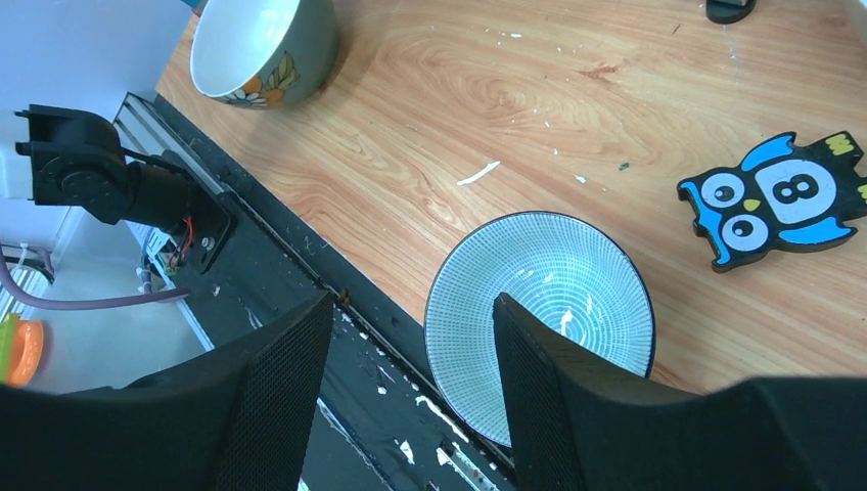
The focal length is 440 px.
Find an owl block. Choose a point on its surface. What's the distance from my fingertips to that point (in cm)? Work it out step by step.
Where the fingertips would meet: at (411, 300), depth ≈ 14.9 cm
Owl block: at (778, 202), depth ≈ 19.9 cm
Ahead = object depth − fingertip depth = 19.9 − 14.9 = 5.0 cm
Right of the fingertips ≈ 16.6 cm
Down from the fingertips ≈ -3.8 cm
Total distance = √(ahead² + right² + down²) = √(5.0² + 16.6² + (-3.8)²) = 17.7 cm
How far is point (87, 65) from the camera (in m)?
0.62
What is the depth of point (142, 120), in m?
0.63
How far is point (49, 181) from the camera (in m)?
0.37
